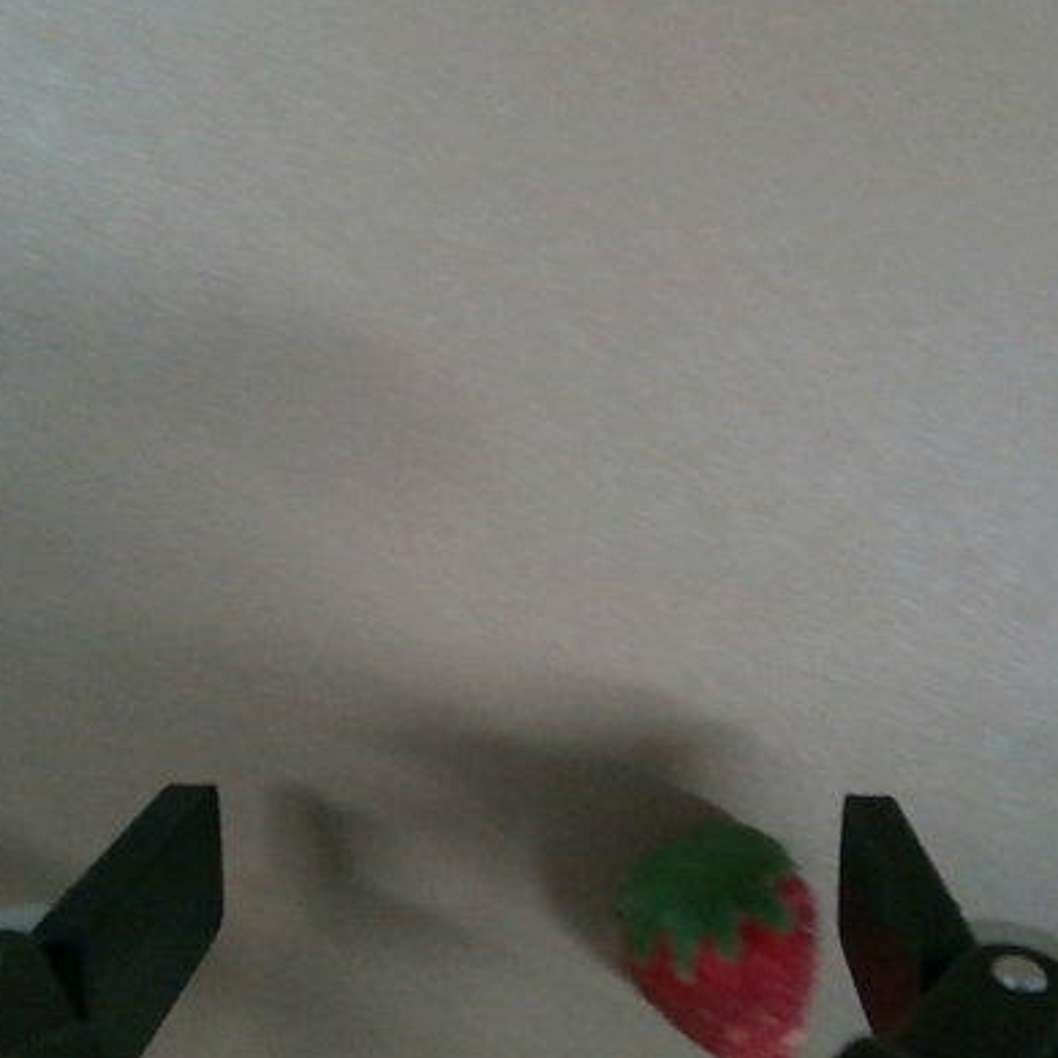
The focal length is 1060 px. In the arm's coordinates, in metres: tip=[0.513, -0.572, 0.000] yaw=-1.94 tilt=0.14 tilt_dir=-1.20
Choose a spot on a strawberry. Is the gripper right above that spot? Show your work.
Strawberry: at (719, 904)
Spot straight below the gripper: (531, 840)
Error right in the image ≈ 0.025 m
Error up in the image ≈ -0.002 m
Image right, in the arm's axes = (cos(yaw), sin(yaw)) = (cos(-1.94), sin(-1.94)) = (-0.361, -0.933)
Image up, in the arm's axes = (-sin(yaw), cos(yaw)) = (0.933, -0.361)
Move = error right × image right + error up × image up = 0.025 × (-0.361, -0.933) + (-0.002) × (0.933, -0.361) = (-0.011, -0.023) m
Goal = tip + move = (0.513, -0.572) + (-0.011, -0.023) = (0.502, -0.595) m
Length of the move = √((-0.011)² + (-0.023)²) = 0.025 m
Lined up (within 0.02 m)? 0.025 ≥ 0.02, so no
